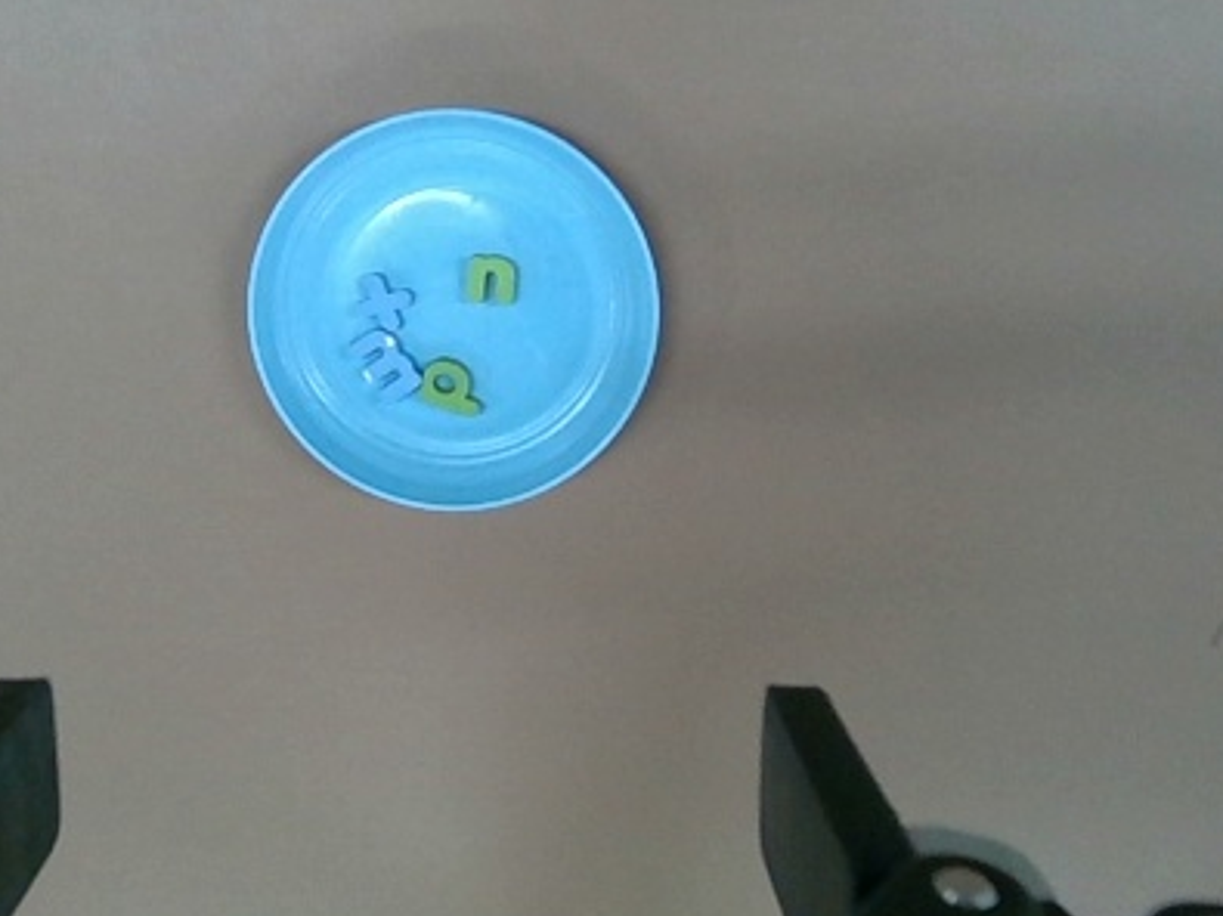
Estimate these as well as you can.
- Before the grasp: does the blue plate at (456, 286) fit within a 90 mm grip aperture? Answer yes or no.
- no
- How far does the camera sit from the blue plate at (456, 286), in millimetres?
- The depth is 599 mm.
